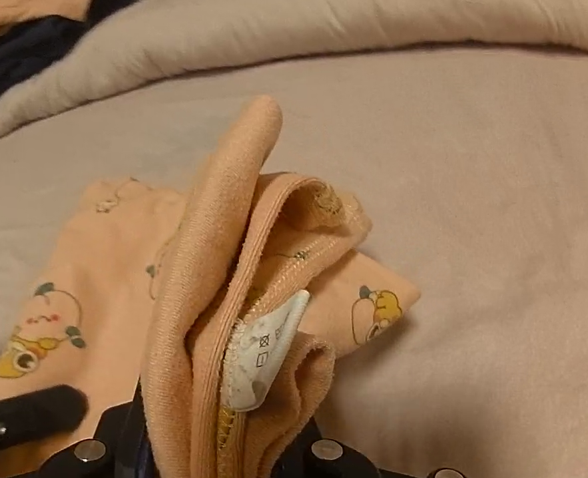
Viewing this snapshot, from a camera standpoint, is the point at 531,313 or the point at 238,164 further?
the point at 531,313

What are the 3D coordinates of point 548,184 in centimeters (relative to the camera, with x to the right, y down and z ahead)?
(15.1, -3.4, 20.7)

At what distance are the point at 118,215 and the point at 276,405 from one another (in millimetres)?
143

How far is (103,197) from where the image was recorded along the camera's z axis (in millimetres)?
197

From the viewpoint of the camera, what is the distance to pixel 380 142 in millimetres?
263

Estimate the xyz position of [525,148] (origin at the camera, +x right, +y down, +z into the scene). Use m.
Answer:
(0.151, -0.059, 0.231)

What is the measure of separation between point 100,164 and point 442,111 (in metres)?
0.29

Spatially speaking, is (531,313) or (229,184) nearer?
(229,184)

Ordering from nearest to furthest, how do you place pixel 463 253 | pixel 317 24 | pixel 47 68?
pixel 463 253
pixel 317 24
pixel 47 68

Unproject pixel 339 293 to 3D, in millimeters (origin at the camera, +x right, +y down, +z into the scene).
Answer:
(14, 16, 124)

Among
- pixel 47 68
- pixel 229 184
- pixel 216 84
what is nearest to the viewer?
pixel 229 184

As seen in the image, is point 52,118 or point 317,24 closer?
point 317,24

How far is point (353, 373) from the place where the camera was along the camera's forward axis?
159 millimetres

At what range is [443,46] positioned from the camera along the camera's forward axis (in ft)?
1.10

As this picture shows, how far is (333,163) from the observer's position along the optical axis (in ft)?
0.85

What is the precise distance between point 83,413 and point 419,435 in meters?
0.13

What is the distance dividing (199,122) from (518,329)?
11.43 inches

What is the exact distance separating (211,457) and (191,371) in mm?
18

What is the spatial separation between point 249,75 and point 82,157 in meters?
0.18

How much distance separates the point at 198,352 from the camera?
7.7cm

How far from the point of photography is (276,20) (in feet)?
1.14

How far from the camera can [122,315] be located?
15.9 cm

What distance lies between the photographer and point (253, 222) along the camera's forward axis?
9.4 centimetres
